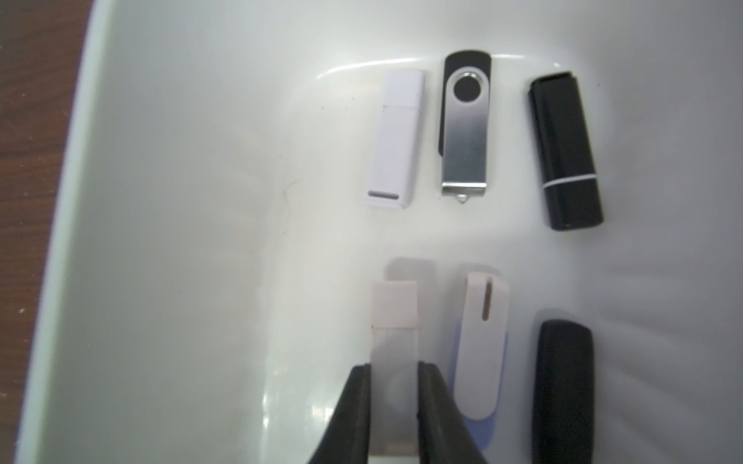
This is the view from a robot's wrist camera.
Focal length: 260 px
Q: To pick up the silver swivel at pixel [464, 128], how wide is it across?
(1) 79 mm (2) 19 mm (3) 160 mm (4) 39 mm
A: 2
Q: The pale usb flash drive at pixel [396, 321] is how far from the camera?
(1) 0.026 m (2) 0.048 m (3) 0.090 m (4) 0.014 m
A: 3
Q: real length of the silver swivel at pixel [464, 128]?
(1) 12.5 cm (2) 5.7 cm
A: 2
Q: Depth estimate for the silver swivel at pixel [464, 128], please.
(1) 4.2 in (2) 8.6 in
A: 1
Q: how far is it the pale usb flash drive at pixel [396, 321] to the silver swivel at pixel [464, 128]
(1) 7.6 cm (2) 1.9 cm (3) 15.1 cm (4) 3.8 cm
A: 1
